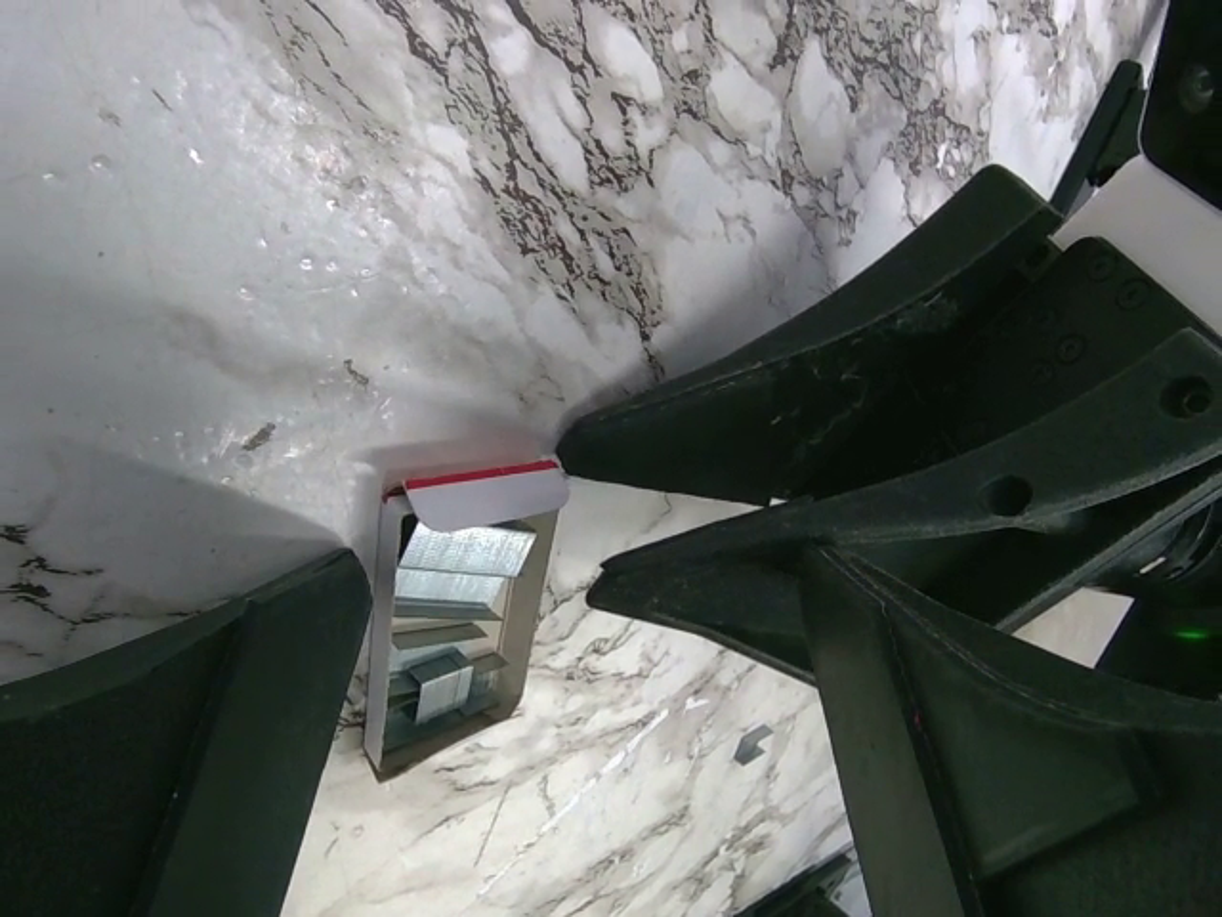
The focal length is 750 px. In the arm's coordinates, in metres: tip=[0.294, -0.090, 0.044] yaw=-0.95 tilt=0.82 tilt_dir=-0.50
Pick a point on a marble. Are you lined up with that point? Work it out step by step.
Marble: at (329, 247)
Going straight down, the gripper lands at: (581, 561)
Error right in the picture: about -0.024 m
Error up in the picture: about 0.060 m
Picture right, in the arm's axes = (cos(yaw), sin(yaw)) = (cos(-0.95), sin(-0.95)) = (0.582, -0.813)
Picture up, in the arm's axes = (-sin(yaw), cos(yaw)) = (0.813, 0.582)
Move = error right * picture right + error up * picture up = -0.024 * (0.582, -0.813) + 0.060 * (0.813, 0.582) = (0.035, 0.054) m
New position = tip + move = (0.294, -0.090) + (0.035, 0.054) = (0.329, -0.036) m
Length of the move = sqrt(0.035^2 + 0.054^2) = 0.064 m
Lined up (within 0.02 m)? 0.064 >= 0.02, so no
